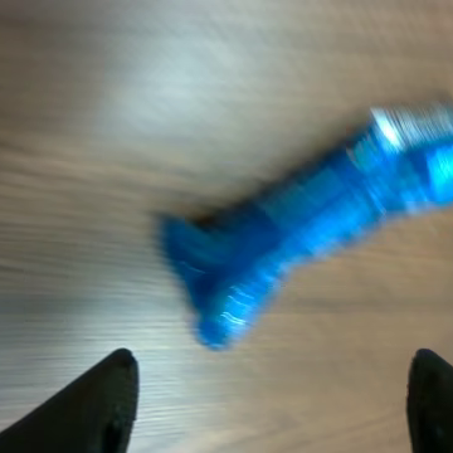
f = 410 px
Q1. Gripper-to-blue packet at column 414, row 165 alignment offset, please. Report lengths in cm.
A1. right 7.3 centimeters, then up 1.0 centimeters

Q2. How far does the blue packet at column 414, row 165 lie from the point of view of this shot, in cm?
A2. about 20.5 centimeters

